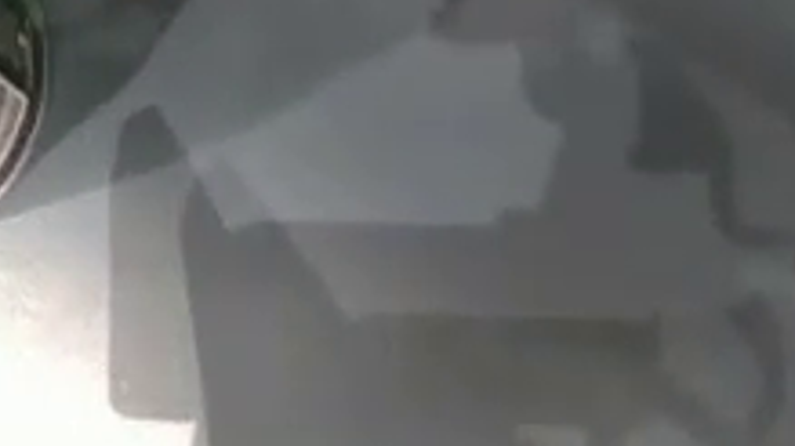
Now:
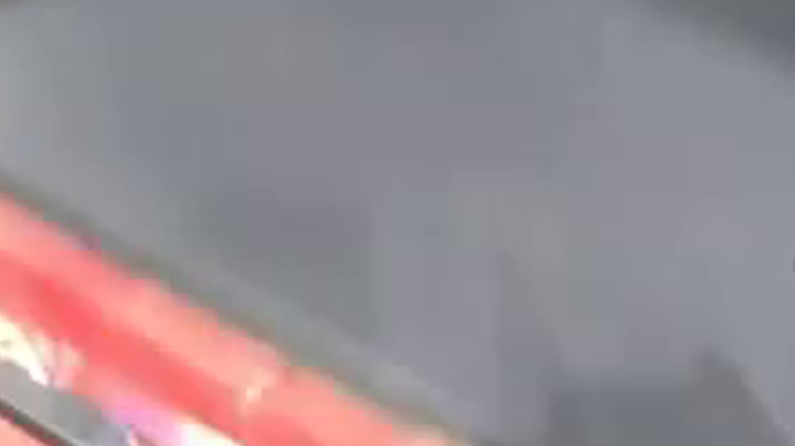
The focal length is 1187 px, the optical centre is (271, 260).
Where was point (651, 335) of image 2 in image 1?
out of view
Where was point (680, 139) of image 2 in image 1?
out of view
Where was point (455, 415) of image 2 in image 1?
out of view
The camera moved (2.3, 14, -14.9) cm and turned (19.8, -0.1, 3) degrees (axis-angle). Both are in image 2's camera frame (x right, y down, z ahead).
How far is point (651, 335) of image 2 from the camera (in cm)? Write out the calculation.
Match in image 1: out of view, so can't triangulate
Estimated depth ≈ 30.4 cm
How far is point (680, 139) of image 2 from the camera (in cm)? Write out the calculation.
Match in image 1: out of view, so can't triangulate
Estimated depth ≈ 33.0 cm
